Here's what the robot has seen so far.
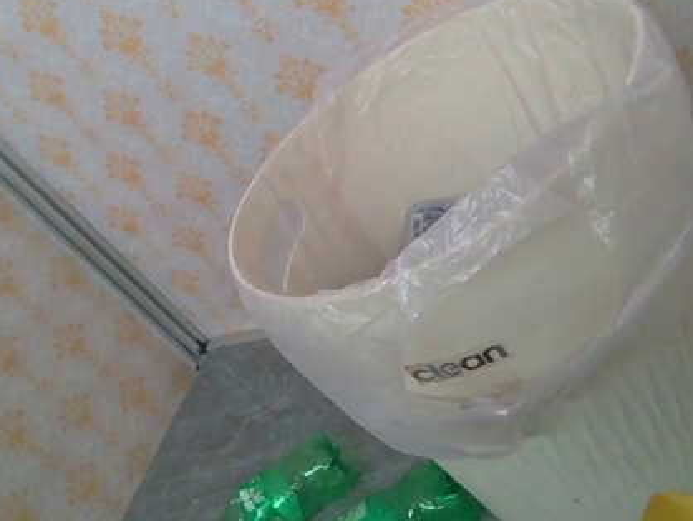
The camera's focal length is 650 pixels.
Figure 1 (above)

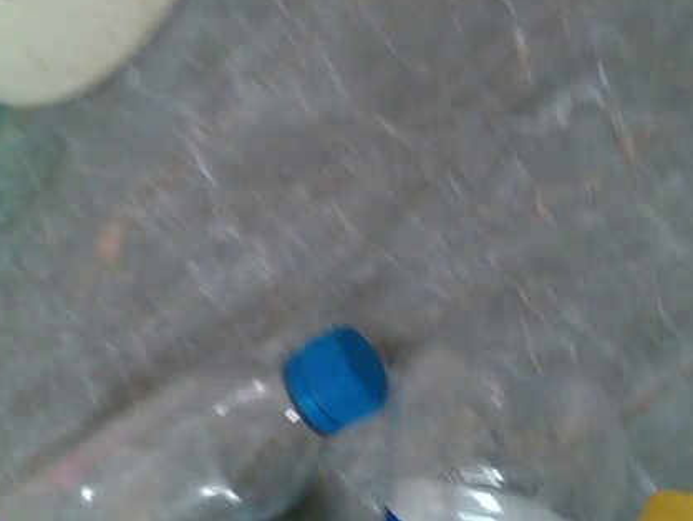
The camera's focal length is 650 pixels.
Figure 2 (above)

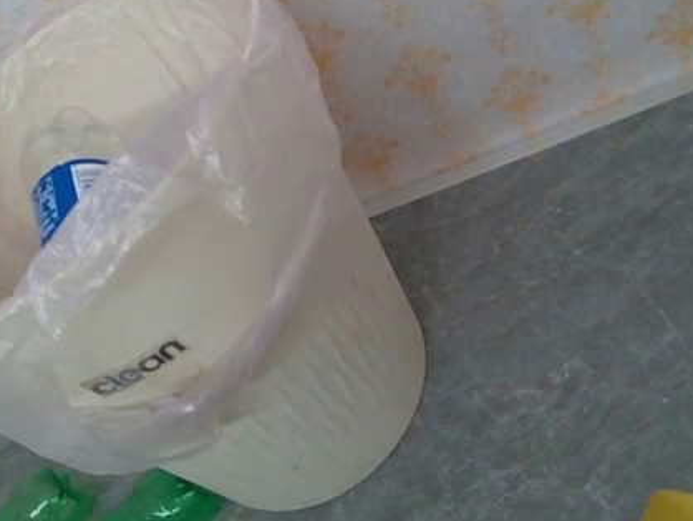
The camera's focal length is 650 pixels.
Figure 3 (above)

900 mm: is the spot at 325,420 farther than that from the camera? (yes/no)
No.

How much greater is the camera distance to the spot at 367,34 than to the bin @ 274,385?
192 mm.

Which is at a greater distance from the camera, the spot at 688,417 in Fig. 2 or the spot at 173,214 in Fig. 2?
The spot at 173,214 in Fig. 2.

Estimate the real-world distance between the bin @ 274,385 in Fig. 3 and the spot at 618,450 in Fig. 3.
226 mm.

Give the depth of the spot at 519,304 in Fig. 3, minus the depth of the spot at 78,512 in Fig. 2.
286 mm.

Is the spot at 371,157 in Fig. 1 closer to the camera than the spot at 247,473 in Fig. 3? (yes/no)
No.

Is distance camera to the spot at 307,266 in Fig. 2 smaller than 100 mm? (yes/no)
No.

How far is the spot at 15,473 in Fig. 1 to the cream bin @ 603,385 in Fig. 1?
701 mm.

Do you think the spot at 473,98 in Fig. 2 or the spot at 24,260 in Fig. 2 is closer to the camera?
The spot at 473,98 in Fig. 2.

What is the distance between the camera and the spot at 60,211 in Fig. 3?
318 mm.

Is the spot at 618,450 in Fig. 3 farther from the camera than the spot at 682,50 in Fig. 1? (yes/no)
No.

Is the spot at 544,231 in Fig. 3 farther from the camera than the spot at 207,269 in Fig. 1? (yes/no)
No.

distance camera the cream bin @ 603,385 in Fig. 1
341 mm.

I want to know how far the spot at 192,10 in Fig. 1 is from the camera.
599 mm.

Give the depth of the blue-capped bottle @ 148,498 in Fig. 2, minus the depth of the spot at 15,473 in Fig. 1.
-546 mm.

